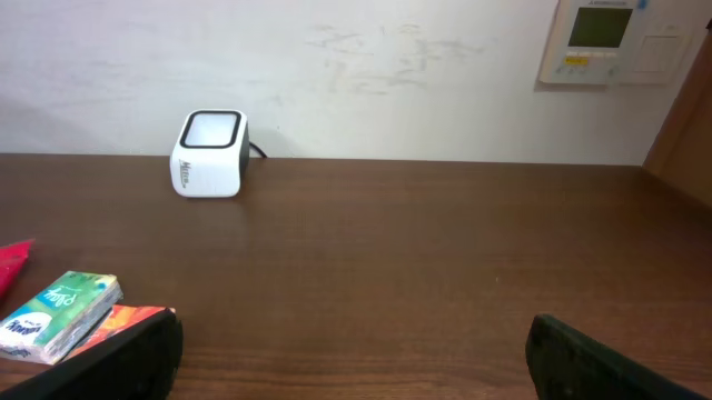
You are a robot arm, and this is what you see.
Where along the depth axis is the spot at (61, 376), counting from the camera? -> The spot at (61, 376) lies at roughly 6 centimeters from the camera.
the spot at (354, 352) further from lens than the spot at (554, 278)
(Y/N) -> N
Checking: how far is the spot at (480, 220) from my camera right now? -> The spot at (480, 220) appears at a camera distance of 46 centimeters.
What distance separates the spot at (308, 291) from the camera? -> The spot at (308, 291) is at a depth of 34 centimeters.
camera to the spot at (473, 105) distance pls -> Looking through the camera, the spot at (473, 105) is about 59 centimeters away.
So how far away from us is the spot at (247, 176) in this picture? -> The spot at (247, 176) is at a depth of 56 centimeters.
